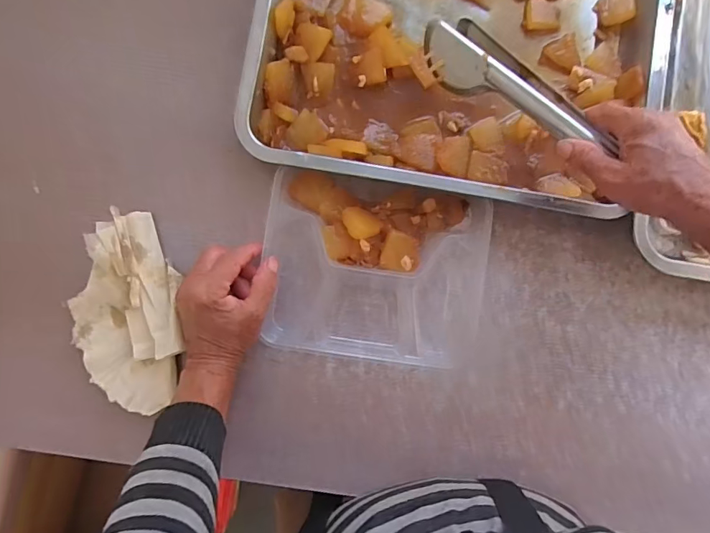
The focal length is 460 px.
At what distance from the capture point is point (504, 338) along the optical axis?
18.03 inches

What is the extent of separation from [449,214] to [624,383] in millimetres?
250

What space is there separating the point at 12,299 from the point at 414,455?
0.42 m

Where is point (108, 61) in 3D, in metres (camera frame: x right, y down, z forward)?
(-0.250, -0.209, 0.475)

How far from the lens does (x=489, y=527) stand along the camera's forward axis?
0.35 meters

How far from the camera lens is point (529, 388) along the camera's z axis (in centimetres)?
45.5

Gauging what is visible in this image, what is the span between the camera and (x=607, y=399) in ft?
1.50

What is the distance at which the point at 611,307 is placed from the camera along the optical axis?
46.4cm

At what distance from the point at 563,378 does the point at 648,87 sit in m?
0.29

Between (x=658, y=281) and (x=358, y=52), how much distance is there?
15.26 inches

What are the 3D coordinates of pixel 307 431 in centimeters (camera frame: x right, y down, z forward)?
(-4.6, 16.1, 45.0)

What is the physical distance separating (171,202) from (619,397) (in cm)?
49.4

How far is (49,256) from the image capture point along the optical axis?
1.523 ft

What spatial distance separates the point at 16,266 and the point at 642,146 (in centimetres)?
56.3

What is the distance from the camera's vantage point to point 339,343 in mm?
454

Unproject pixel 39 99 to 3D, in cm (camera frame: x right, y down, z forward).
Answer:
(-31.5, -16.7, 47.0)

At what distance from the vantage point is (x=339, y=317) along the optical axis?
0.46m

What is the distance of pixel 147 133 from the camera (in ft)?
1.55
